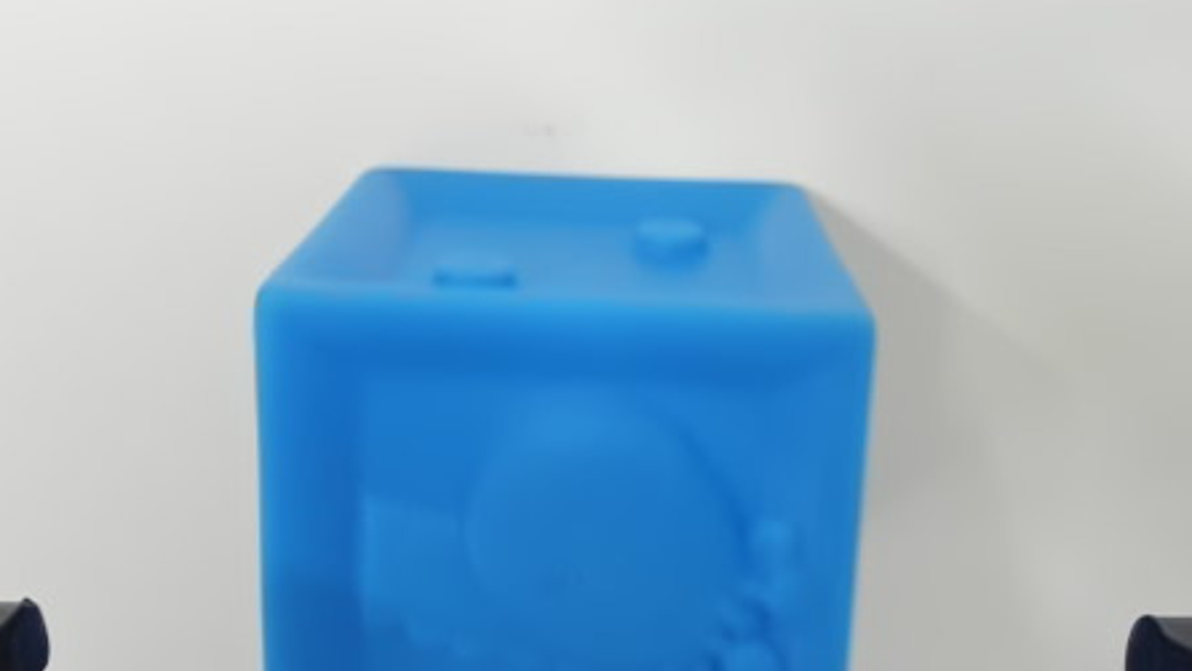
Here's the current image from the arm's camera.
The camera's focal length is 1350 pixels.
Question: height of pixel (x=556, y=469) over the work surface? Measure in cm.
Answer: approx. 4.9 cm

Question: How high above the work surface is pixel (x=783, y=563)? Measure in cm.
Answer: approx. 5.1 cm

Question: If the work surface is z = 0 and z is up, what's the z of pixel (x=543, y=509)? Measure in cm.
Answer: approx. 4.9 cm

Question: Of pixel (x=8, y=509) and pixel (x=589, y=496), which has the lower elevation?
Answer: pixel (x=8, y=509)

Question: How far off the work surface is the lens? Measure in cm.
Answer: approx. 16.0 cm

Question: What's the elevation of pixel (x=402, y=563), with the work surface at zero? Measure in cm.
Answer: approx. 4.9 cm

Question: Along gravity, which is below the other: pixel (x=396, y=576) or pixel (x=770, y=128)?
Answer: pixel (x=770, y=128)

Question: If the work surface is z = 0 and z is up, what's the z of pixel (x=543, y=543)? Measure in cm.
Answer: approx. 4.9 cm

